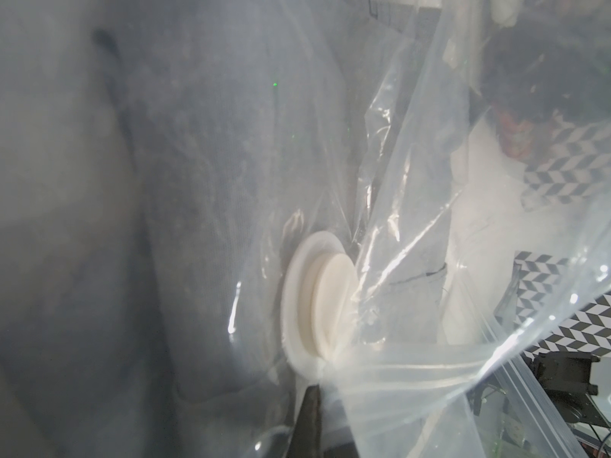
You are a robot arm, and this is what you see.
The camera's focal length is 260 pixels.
Depth estimate for pixel <269, 81>, please.
around 6.8cm
Can you estimate how far pixel <269, 81> is from pixel <226, 145>?
around 2.2cm
depth check: pixel <226, 145> beyond pixel <325, 395>? Answer yes or no.
no
Camera distance of pixel <278, 186>?
around 7.5cm
